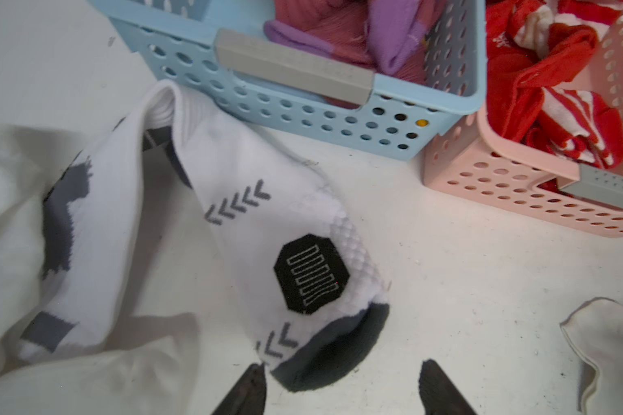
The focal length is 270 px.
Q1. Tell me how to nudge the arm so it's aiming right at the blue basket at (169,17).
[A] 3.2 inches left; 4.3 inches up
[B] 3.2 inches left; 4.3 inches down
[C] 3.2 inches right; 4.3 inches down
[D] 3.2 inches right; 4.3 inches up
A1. A

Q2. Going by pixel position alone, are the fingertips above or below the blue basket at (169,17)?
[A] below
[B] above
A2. A

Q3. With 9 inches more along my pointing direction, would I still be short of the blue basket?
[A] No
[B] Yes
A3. A

